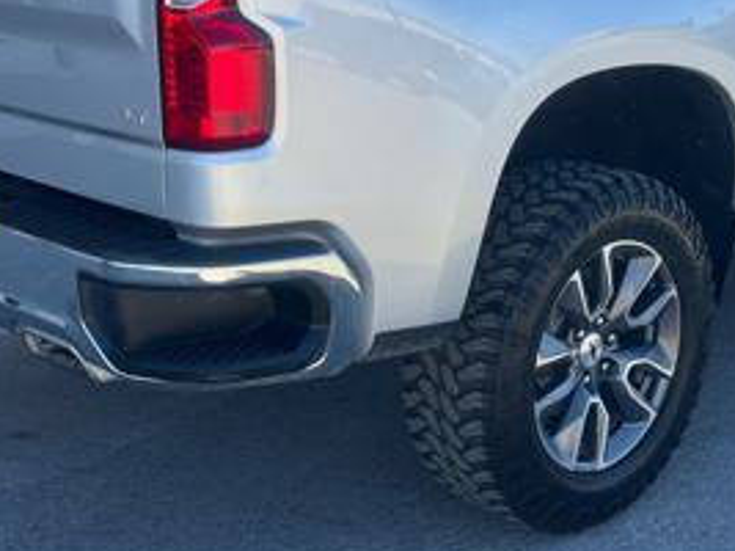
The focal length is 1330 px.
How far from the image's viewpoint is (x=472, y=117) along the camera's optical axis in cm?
273

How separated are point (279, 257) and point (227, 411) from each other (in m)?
1.67

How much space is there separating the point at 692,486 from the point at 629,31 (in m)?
1.32

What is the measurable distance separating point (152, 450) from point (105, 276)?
1.43 meters

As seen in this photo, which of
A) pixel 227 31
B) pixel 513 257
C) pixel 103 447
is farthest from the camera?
pixel 103 447

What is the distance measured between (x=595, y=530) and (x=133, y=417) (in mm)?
1473

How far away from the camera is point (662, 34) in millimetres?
3092

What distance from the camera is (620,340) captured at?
133 inches

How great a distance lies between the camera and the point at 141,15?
8.03ft

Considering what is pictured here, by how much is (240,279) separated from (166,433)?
5.20ft

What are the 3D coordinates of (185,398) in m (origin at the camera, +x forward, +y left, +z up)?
(4.23, 0.56, -0.38)

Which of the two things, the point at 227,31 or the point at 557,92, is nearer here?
the point at 227,31

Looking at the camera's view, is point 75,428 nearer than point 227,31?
No

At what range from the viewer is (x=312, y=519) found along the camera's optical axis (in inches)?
136

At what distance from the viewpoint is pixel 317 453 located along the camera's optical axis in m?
3.82

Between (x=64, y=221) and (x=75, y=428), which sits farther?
(x=75, y=428)

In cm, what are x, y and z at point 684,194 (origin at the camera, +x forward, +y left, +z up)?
(368, -89, 23)

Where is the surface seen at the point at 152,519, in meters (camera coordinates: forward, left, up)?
(3.49, 0.54, -0.61)

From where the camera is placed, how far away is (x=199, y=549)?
333 centimetres

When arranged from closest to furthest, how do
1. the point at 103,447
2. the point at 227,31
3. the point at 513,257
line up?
the point at 227,31 → the point at 513,257 → the point at 103,447

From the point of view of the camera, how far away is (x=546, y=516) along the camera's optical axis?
3.21 metres

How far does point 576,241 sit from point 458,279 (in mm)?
347

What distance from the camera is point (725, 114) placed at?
345cm
